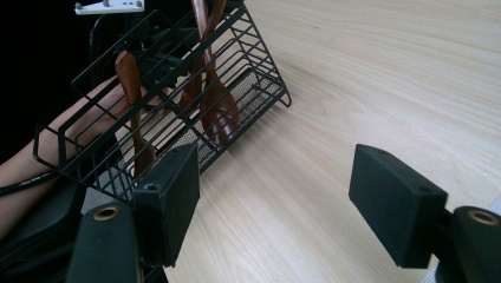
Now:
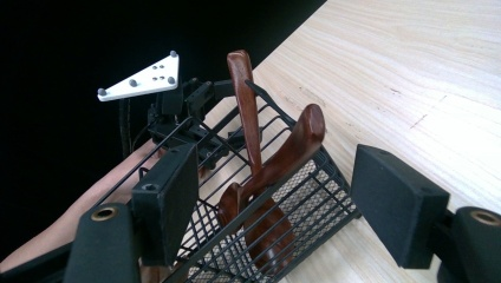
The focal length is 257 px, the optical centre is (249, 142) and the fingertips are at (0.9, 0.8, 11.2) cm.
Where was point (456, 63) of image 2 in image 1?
[354, 4]
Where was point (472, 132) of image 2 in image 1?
[362, 42]
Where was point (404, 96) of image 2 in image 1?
[321, 29]
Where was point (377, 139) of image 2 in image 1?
[302, 58]
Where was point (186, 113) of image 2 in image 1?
[150, 41]
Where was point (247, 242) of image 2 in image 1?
[201, 111]
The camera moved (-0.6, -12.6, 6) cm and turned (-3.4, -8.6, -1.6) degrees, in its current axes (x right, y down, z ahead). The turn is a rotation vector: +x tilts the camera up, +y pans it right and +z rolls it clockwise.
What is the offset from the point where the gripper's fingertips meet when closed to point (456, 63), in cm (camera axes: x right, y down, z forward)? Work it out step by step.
In image 1: (354, 4)
Lens distortion: small
With the camera's turn undone = (354, 4) rotated by (3.4, 8.6, 1.6) degrees = (412, -25)
Parallax in y = -25 - 63 = -88 px
Pixels from centre = -25 - 142 = -167 px
Depth = (focal length × move down - pixels from centre × move ahead) / parallax = (257 × (-12.6) - (-167) × 6) / (-88) = (-3238.2 - (-1002)) / (-88) = -2236.2 / (-88) = 25.4 cm
Right of the camera ≈ 20.7 cm
Down from the camera ≈ -8.0 cm
From the fingertips = (right, down, depth) - fingertips = (20.7, -8.0, 25.4) - (0.9, 0.8, 11.2) = (19.8, -8.8, 14.2) cm
If I closed now, would that point be between the fingertips? no
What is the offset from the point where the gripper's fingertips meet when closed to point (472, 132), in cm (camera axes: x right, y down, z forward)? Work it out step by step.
In image 1: (362, 42)
Lens distortion: small
With the camera's turn undone = (362, 42) rotated by (3.4, 8.6, 1.6) degrees = (419, 19)
Parallax in y = 19 - 132 = -113 px
Pixels from centre = 19 - 142 = -123 px
Depth = (focal length × move down - pixels from centre × move ahead) / parallax = (257 × (-12.6) - (-123) × 6) / (-113) = (-3238.2 - (-738)) / (-113) = -2500.2 / (-113) = 22.1 cm
Right of the camera = (x - centre x) × depth / focal length = (472 - 249) × 22.1 / 257 = 19.2 cm
Down from the camera = (y - centre y) × depth / focal length = (132 - 142) × 22.1 / 257 = -0.9 cm
From the fingertips = (right, down, depth) - fingertips = (19.2, -0.9, 22.1) - (0.9, 0.8, 11.2) = (18.3, -1.7, 10.9) cm
If I closed now, would that point be between the fingertips? no
